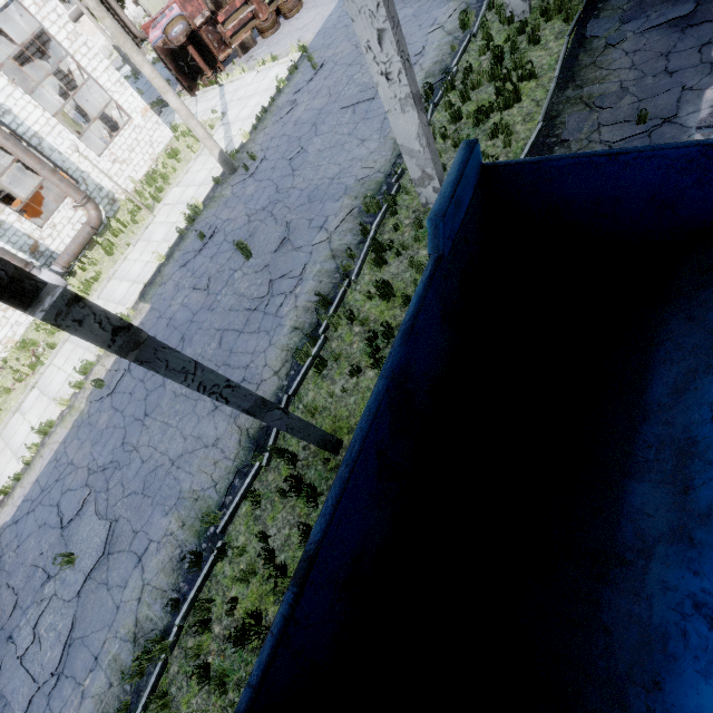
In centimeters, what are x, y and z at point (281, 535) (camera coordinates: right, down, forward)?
(-134, 319, 636)

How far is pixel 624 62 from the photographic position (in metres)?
7.73

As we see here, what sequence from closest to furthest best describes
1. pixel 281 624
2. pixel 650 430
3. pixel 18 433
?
pixel 281 624 < pixel 650 430 < pixel 18 433

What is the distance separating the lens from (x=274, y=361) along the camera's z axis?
331 inches

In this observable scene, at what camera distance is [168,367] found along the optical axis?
12.0 ft

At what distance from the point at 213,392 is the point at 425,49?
13.7 meters

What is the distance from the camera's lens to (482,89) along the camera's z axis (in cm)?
949

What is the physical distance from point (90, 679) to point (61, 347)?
38.3 ft

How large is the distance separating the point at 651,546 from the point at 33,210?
25.7m

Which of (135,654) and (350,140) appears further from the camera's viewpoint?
(350,140)

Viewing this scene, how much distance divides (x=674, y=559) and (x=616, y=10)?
12.1m

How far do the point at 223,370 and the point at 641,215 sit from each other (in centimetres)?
852

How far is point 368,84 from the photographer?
1241 centimetres

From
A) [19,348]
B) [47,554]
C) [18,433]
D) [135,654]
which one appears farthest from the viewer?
[19,348]

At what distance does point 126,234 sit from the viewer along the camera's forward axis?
53.8ft

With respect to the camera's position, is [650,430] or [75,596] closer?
[650,430]

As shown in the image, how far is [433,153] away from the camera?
7.21m

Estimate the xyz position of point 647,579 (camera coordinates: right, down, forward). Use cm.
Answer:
(221, 170, 271)

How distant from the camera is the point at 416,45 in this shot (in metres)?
12.2

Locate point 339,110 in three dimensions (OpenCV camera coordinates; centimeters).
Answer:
(-61, -866, 1256)

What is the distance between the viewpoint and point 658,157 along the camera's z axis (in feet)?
10.4

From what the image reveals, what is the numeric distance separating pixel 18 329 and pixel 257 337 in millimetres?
15038
